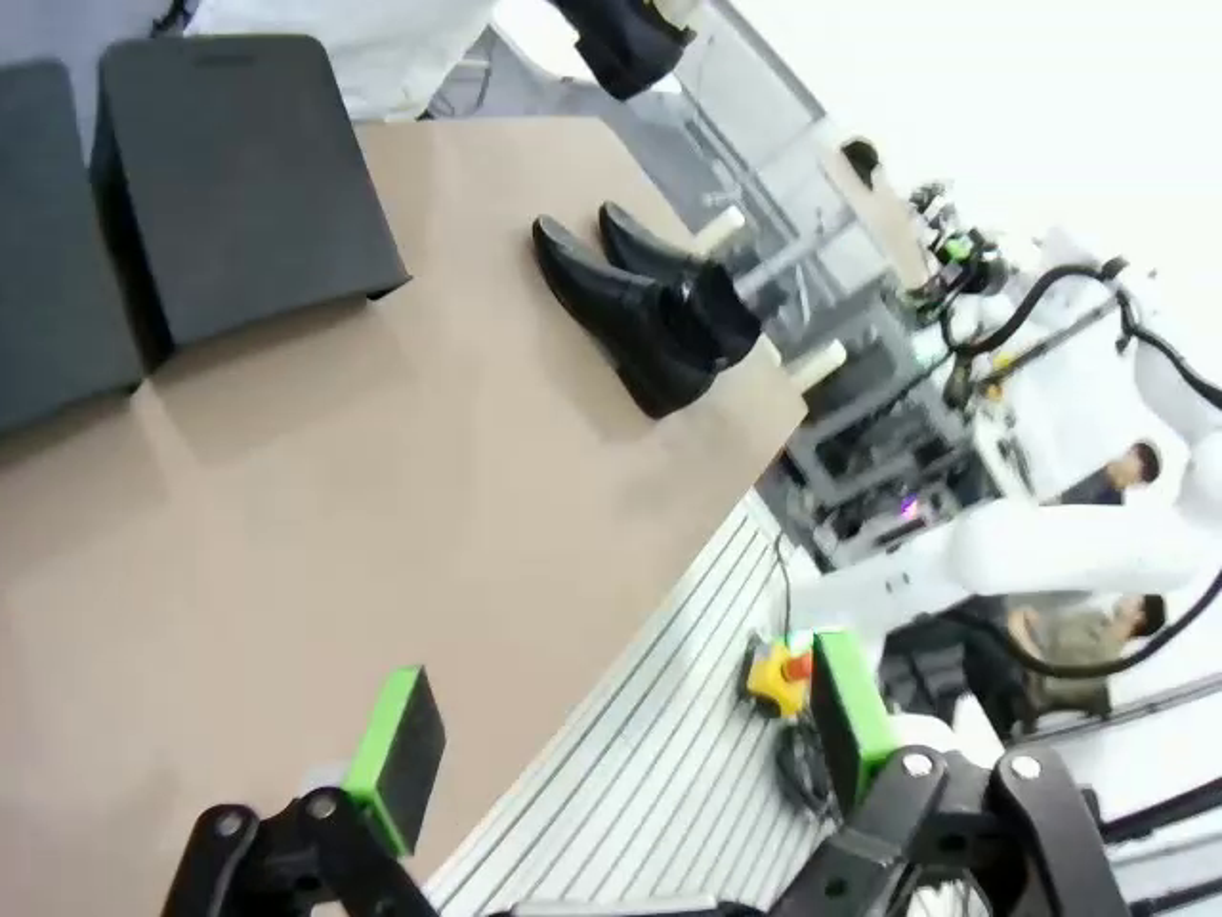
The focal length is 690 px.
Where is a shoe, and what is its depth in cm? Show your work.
Pixel: (638, 316)
Edges: (580, 241), (698, 396)
Size in the image = √((698 − 580)² + (396 − 241)²) = 195 px
Actual size ≈ 22.4 cm
Distance = focal length × actual size / size in the image = 690 × 22.4 / 195 = 79.3 cm
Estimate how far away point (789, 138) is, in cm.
361.6
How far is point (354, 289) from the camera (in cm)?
48.5
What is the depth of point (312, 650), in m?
0.414
